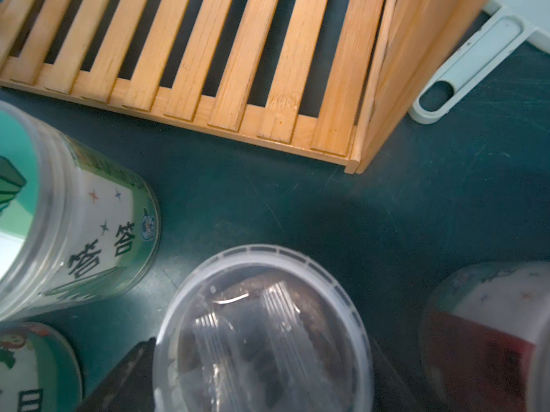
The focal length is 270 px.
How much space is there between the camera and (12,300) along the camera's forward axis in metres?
0.092

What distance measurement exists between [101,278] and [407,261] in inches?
6.57

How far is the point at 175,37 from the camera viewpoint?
0.182 m

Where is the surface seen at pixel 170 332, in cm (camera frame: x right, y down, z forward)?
(-3.4, 3.8, 8.5)

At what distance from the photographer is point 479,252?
0.163m

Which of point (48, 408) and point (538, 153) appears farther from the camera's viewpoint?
point (538, 153)

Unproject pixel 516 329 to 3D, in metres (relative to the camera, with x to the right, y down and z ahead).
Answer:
(0.071, 0.034, 0.089)

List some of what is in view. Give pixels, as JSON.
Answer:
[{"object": "seed container", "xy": [261, 353]}]

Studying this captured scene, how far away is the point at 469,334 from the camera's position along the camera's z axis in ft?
0.357

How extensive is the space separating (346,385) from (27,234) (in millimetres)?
116

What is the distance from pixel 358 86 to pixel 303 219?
8.0 cm

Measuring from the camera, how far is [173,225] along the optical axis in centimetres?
17.5

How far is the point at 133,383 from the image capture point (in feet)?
0.253

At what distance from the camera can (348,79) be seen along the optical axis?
0.167 metres

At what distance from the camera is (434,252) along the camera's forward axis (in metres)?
0.164

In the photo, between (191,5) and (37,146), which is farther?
(191,5)

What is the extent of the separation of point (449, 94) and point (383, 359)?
0.531ft

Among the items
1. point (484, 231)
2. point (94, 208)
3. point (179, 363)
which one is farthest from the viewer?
point (484, 231)
